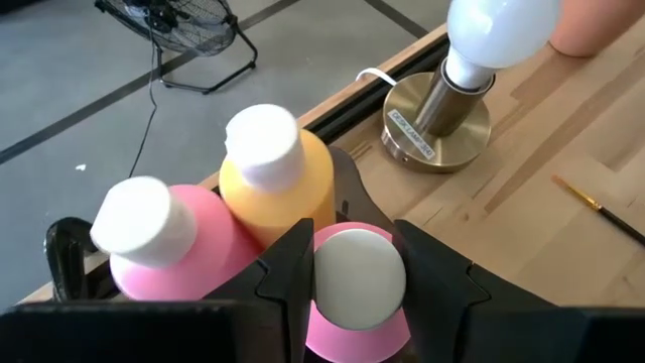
Which side of the yellow bottle seen at (276, 171), left or right in the camera view, faces away from the white cap seen at (144, 228)?
Right.

If the white cap seen at (144, 228) slid sideways at a constant speed, which way, right or left, would get it out of the photo later?
Right.

If you index the photo as a matrix with rows counted from the top, does the white cap seen at (144, 228) sit in an earlier row than the yellow bottle seen at (276, 171)?
No.

